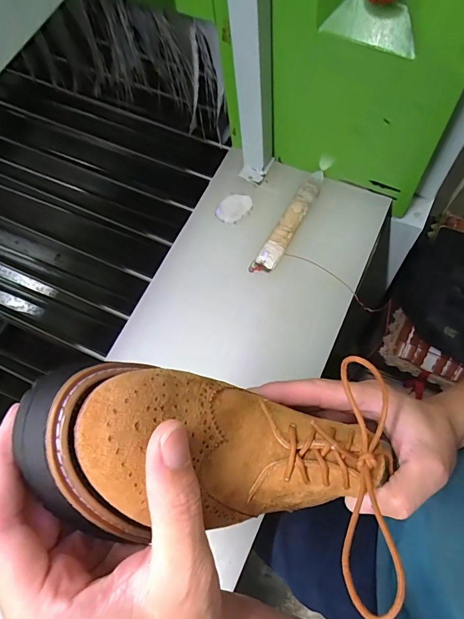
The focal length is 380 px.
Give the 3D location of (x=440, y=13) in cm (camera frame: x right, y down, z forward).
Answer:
(24.6, -33.7, 47.4)

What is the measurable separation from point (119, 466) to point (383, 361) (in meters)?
0.61

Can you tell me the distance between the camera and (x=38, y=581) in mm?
151

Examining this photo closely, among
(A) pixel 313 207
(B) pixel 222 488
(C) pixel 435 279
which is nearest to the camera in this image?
(B) pixel 222 488

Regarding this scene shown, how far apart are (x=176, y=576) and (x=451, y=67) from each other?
45.1 cm

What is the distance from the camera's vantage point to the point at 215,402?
20.5cm

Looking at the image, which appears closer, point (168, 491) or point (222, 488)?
point (168, 491)

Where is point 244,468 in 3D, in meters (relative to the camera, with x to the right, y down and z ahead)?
(0.008, 0.089, 0.202)

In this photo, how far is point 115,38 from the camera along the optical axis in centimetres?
54.8

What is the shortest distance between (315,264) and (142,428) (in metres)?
0.36

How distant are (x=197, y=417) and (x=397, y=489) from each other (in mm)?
141

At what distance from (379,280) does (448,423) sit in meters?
0.55

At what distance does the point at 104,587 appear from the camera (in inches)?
6.18

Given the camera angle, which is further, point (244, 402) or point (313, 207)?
point (313, 207)

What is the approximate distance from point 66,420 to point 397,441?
209 mm

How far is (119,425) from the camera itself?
0.16m

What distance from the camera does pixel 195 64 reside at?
53.2 centimetres

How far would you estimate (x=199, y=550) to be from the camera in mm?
159

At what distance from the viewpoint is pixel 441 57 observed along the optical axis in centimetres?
35.8

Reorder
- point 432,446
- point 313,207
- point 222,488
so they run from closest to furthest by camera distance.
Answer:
point 222,488, point 432,446, point 313,207

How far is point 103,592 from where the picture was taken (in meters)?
0.15

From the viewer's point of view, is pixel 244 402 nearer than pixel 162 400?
No

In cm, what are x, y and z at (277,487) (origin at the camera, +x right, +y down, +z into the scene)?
(2.7, 10.4, 20.7)
